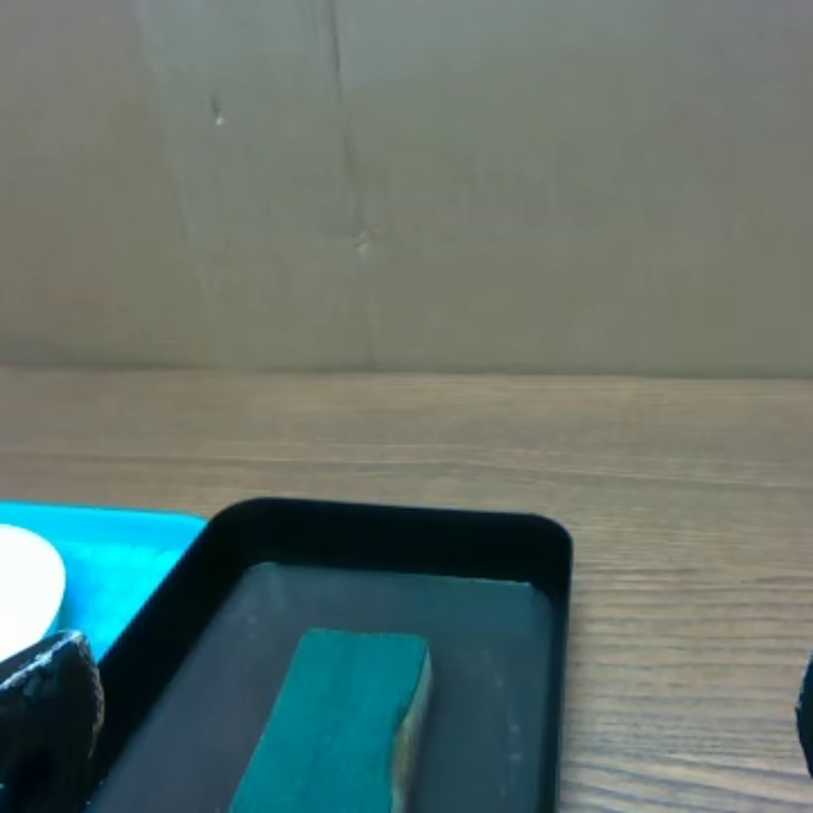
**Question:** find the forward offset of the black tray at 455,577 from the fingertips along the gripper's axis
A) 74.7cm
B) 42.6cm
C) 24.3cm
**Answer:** C

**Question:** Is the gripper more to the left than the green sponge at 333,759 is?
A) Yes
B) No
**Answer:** B

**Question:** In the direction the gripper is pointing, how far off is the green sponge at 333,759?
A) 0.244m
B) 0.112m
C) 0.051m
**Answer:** B

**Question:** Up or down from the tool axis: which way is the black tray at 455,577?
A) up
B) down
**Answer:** B

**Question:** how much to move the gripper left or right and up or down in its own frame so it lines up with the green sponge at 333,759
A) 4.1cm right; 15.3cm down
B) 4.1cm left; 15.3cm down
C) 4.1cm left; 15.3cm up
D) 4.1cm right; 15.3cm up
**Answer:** B

